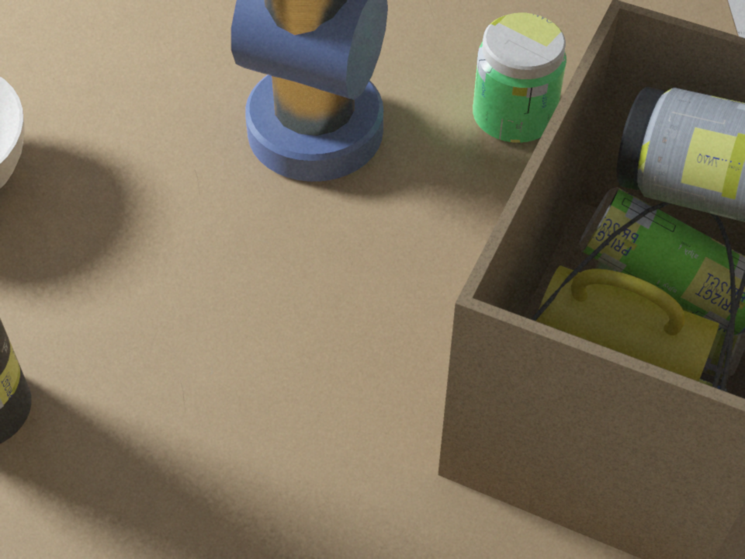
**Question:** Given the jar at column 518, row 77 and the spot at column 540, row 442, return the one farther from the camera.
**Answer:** The jar at column 518, row 77

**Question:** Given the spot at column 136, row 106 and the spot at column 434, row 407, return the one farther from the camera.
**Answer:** The spot at column 136, row 106

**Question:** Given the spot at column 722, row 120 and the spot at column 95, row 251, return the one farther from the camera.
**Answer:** The spot at column 95, row 251

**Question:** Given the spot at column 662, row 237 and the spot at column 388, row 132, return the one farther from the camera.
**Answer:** The spot at column 388, row 132

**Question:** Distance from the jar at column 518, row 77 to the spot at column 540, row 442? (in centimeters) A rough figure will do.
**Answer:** 36 centimetres

